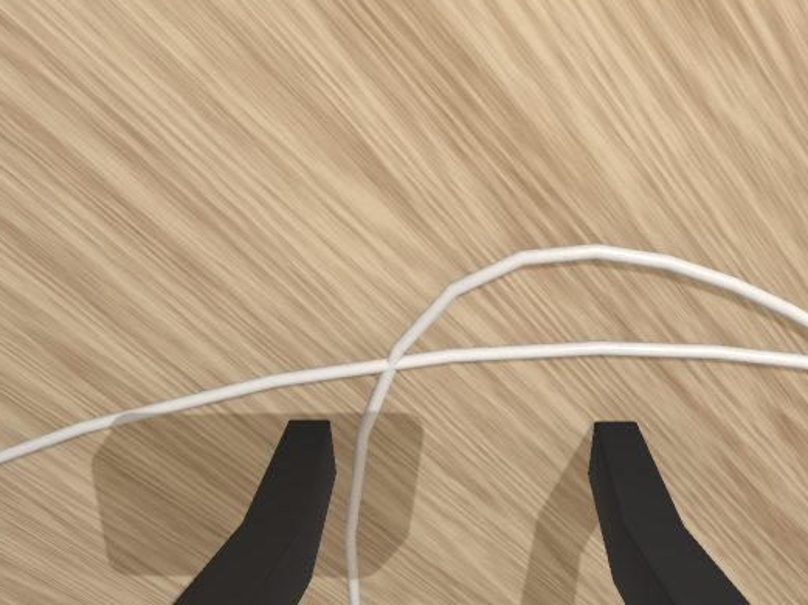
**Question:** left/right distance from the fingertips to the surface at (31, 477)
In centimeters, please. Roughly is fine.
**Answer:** left: 11

